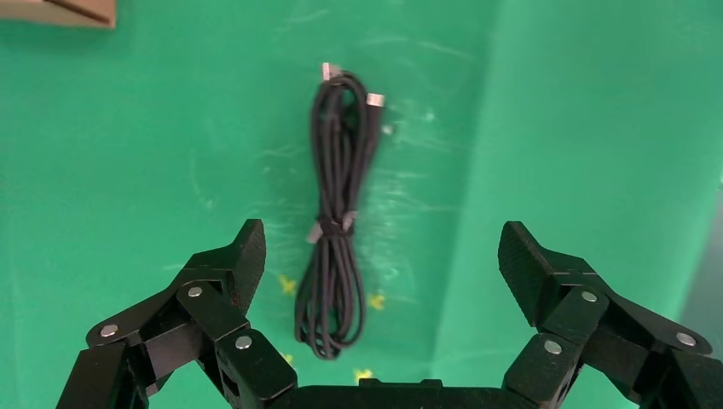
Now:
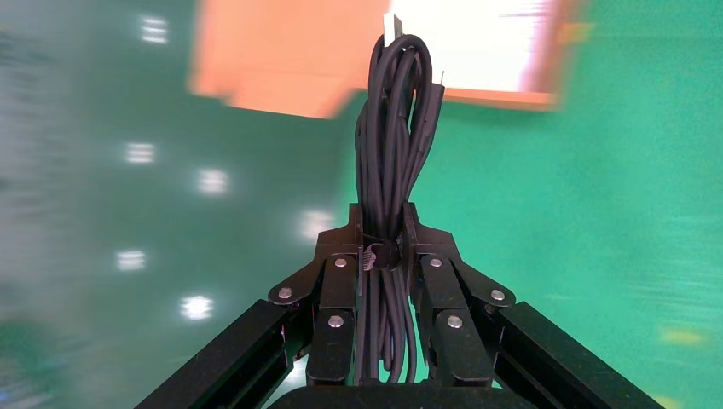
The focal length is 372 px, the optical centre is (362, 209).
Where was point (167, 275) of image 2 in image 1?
out of view
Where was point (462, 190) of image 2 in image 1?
[106, 170]
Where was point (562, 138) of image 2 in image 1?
[202, 96]
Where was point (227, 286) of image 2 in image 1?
out of view
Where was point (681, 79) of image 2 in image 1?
[306, 22]
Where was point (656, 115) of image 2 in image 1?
[290, 64]
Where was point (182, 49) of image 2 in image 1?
out of view
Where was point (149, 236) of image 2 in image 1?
out of view
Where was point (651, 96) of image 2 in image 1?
[282, 42]
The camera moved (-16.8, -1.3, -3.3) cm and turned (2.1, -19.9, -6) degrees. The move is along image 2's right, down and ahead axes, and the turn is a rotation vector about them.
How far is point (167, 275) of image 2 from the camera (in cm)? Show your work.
Match in image 1: out of view, so can't triangulate
Depth ≈ 52.9 cm
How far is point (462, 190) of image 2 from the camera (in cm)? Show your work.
Match in image 1: (106, 170)
Lens distortion: small
Corrected for the turn = (106, 170) rotated by (-2.1, 19.9, 6) degrees = (269, 172)
Disparity in x = 269 - 462 = -193 px
Pixels from centre = 269 - 362 = -93 px
Depth = (focal length * move right - pixels from centre * move ahead) / disparity = (372 * (-16.8) - (-93) * (-3.3)) / (-193) = (-6249.6 - 306.9) / (-193) = -6556.5 / (-193) = 34.0 cm
